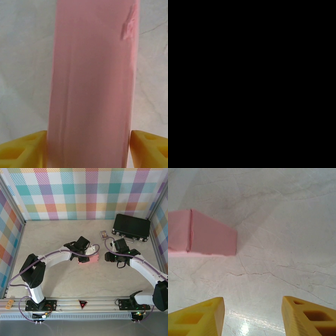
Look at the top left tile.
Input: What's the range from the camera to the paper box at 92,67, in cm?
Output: Depth: 6.9 centimetres.
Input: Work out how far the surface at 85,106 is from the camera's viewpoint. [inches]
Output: Its depth is about 2.8 inches.
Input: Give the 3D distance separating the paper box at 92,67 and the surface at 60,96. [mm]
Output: approx 21 millimetres
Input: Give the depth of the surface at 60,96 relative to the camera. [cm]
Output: Roughly 7.3 centimetres from the viewpoint.
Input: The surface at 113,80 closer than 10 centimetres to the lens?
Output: yes
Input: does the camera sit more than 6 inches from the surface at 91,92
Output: no
